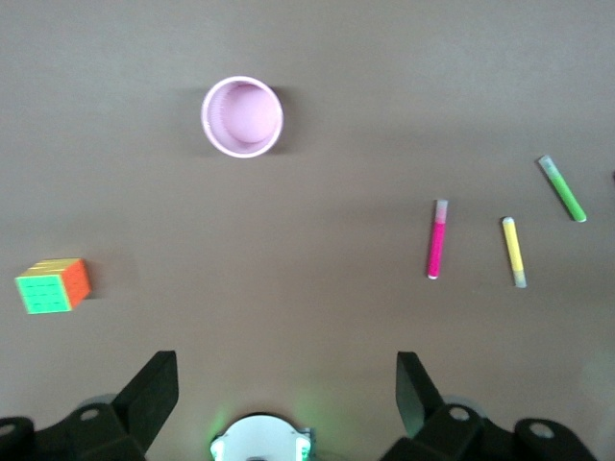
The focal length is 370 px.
Input: How far must the end effector move forward until its tips are level with the translucent pink cup @ [242, 115] (inches)?
Output: 14.3 inches
Input: What translation, sideways and vertical only, points the jaws at the translucent pink cup @ [242, 115] (inches)?
Output: left 3.3 inches, then up 7.6 inches
